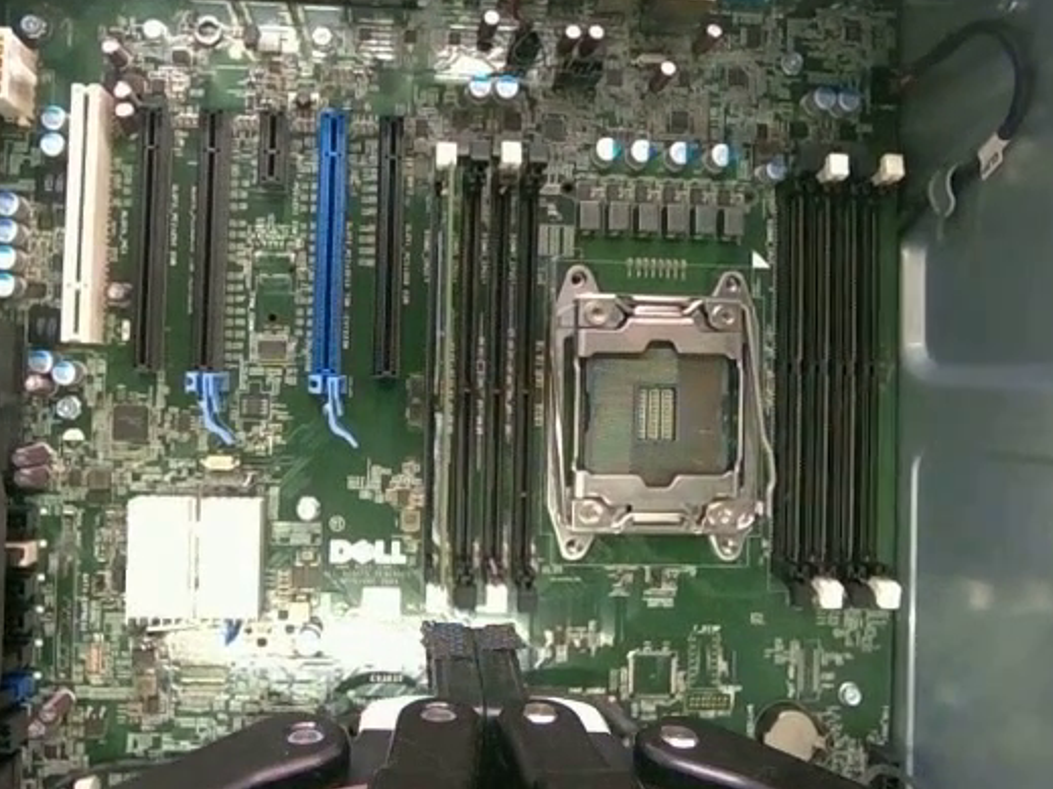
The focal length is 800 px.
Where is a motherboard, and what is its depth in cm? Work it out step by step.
Position in the image: (471, 307)
Edges: (29, 370), (894, 366)
Size in pixels = sqrt((894 - 29)^2 + (370 - 366)^2) = 865 px
Physical size: about 30.4 cm
Distance from the camera = focal length * physical size / size in pixels = 800 * 30.4 / 865 = 28.1 cm
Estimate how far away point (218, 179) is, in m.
0.27
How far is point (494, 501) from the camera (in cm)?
27.9
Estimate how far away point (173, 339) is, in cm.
27.6
